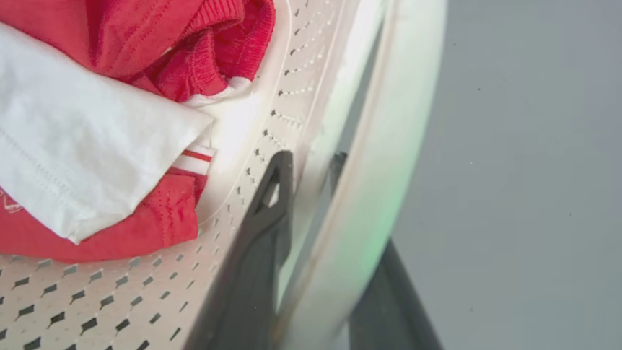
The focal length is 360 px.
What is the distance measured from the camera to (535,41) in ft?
1.316

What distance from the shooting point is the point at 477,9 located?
40.2cm

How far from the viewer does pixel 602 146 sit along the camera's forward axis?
0.417 meters

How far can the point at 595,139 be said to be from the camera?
0.417 meters

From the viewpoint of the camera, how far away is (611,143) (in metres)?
0.418

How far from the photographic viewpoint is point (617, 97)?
0.416 m
